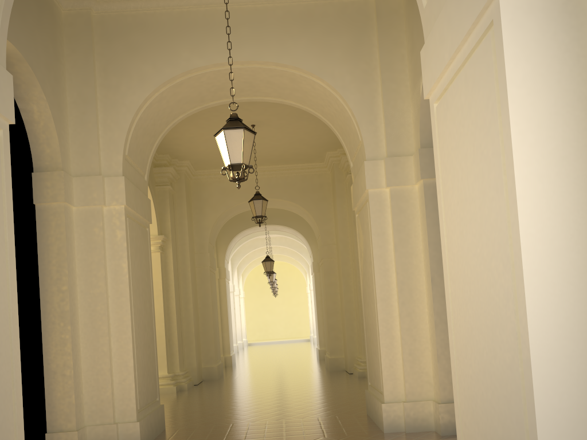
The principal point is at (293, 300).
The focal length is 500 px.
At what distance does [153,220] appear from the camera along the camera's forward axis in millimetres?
13589

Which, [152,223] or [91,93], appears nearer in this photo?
[91,93]

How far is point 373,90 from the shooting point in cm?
750

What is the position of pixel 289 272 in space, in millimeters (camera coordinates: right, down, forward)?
(-317, -2348, 42653)

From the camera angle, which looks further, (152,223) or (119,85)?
(152,223)

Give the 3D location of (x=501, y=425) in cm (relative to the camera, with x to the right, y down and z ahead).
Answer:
(138, 83, 332)

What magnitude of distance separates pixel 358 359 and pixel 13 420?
11.0 m

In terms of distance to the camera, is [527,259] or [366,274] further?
[366,274]

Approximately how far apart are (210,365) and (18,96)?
34.0 feet

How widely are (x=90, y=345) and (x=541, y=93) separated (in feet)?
20.8

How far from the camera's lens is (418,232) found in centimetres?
733

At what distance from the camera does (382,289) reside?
7.39 metres

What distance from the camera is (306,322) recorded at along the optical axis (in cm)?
4251

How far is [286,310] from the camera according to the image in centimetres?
4252

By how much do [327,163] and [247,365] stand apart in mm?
8768

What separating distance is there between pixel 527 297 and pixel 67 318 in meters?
5.98

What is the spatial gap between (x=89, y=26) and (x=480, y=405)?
7432 millimetres

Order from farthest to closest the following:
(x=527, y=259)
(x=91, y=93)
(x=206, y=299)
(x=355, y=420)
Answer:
1. (x=206, y=299)
2. (x=355, y=420)
3. (x=91, y=93)
4. (x=527, y=259)

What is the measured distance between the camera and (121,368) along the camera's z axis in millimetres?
7266

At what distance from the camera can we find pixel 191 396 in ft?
40.9

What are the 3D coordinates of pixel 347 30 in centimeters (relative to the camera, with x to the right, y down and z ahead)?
(81, -404, 753)

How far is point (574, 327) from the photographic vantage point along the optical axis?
288 cm

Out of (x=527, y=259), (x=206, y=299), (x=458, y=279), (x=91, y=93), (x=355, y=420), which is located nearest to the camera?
(x=527, y=259)
